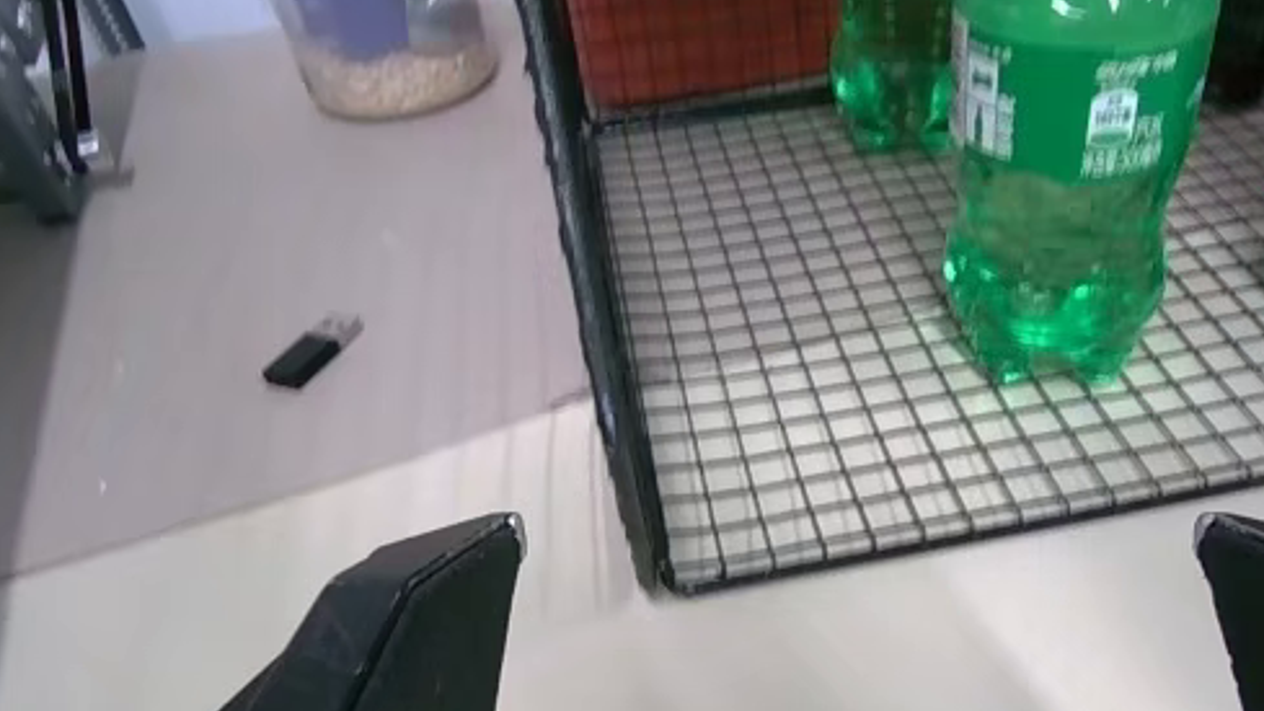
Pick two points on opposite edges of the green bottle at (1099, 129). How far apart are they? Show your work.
True size ≈ 5.8 cm
Edges: (953, 123), (1196, 133)
Apparent size = √((1196 - 953)² + (133 - 123)²) = 243 px
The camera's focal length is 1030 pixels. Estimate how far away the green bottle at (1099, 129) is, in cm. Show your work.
Distance from the camera = focal length · true size / apparent size = 1030 · 5.8 / 243 = 24.6 cm
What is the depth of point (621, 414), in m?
0.265
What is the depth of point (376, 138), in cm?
42.9
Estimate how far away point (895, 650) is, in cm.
21.9
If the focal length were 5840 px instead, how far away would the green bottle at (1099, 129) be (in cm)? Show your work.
Distance from the camera = focal length · true size / apparent size = 5840 · 5.8 / 243 = 139.4 cm
